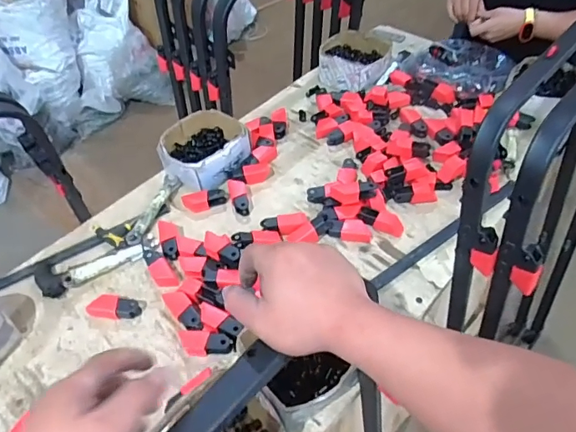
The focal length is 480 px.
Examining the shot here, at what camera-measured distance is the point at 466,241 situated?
76.5cm

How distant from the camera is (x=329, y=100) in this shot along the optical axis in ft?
4.036

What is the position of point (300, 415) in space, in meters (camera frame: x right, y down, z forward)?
(0.019, 0.289, 0.698)

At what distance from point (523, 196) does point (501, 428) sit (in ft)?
1.465

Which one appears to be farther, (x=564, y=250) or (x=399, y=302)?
(x=564, y=250)

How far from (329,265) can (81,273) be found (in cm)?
62.4

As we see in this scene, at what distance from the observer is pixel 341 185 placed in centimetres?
97.1

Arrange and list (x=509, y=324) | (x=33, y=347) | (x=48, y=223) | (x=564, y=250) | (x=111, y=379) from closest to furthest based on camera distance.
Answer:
(x=111, y=379) → (x=33, y=347) → (x=564, y=250) → (x=509, y=324) → (x=48, y=223)

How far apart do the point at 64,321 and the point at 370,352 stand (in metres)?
0.657

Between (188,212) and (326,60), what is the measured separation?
598 mm

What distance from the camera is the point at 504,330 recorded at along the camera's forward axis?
1672 mm

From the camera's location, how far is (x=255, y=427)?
27.33 inches

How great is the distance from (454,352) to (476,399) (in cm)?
3.4

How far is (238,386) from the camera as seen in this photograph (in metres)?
0.407

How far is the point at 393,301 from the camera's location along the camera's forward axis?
82.4 centimetres

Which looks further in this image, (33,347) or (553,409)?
(33,347)

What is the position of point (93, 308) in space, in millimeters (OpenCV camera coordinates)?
(-333, 160, 827)

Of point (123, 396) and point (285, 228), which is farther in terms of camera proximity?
point (285, 228)

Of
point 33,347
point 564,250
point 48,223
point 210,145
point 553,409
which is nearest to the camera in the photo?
point 553,409

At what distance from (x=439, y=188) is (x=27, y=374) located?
32.97 inches

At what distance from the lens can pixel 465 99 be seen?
1242mm

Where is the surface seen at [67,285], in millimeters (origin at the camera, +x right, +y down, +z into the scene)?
(-398, 126, 869)

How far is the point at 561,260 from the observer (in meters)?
1.464
